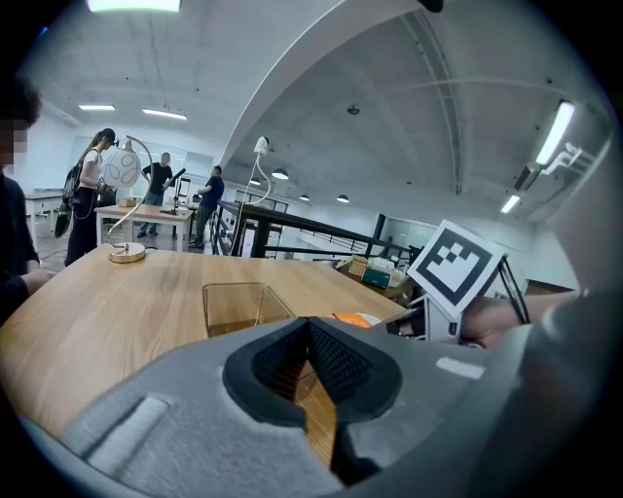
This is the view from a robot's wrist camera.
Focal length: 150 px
The camera's distance to the spot at (207, 154) comes out to 11 feet.
The camera's distance to the spot at (394, 222) comes out to 19 feet.
The camera's distance to the spot at (297, 278) comes out to 2 feet.
The camera's distance to the spot at (291, 197) comes out to 22 feet.
